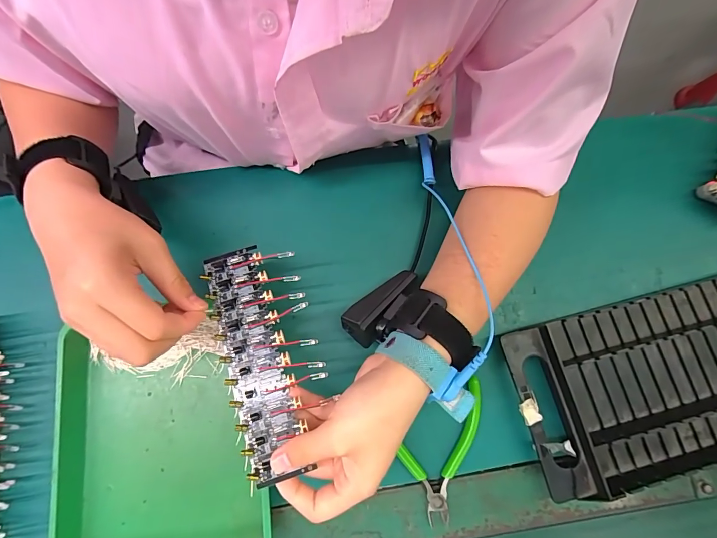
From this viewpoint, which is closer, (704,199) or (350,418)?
(350,418)

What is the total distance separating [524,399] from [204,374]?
0.270m

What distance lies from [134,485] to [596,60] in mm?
445

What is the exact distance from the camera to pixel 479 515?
0.305 metres

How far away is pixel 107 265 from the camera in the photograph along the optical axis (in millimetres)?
209

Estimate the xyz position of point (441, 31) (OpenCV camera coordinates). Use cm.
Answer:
(4.8, -13.8, 21.9)

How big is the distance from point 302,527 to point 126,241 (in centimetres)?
25.8

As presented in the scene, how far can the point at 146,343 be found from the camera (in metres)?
0.222

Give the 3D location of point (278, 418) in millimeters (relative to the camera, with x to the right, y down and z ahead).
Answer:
(-55, 102, 251)

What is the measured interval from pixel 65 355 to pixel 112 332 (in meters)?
0.136

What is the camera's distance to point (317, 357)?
32.3 cm

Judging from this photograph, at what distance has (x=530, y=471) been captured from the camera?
1.023 feet

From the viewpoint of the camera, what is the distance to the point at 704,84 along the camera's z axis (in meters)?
1.238

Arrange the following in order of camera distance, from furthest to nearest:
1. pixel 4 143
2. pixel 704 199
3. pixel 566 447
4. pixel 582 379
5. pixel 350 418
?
1. pixel 4 143
2. pixel 704 199
3. pixel 582 379
4. pixel 566 447
5. pixel 350 418

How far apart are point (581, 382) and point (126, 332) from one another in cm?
35.9

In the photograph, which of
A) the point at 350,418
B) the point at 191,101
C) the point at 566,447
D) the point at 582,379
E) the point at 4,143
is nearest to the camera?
the point at 350,418

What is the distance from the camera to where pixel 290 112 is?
0.764 ft

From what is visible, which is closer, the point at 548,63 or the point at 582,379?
the point at 548,63

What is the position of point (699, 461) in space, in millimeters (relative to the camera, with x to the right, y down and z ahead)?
(277, 156, 303)

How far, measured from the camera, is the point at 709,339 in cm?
34.1

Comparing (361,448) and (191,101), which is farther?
(191,101)

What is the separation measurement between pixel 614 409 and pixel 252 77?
385 mm

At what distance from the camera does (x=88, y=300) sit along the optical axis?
205mm
